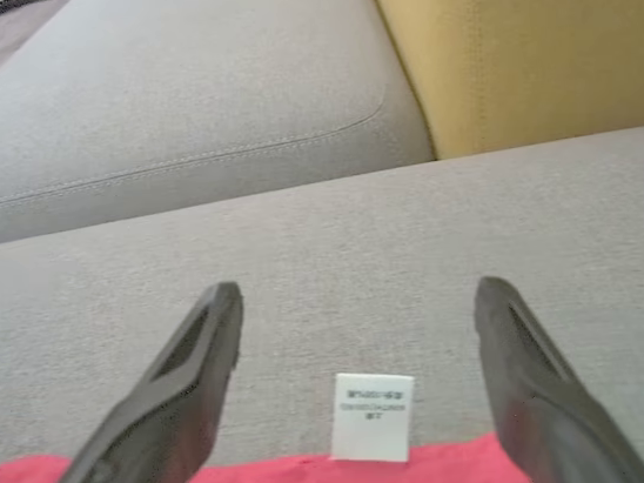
Prompt: Not the length, the width: how wide is the small white label? Report lengths in cm.
Response: 2.8 cm

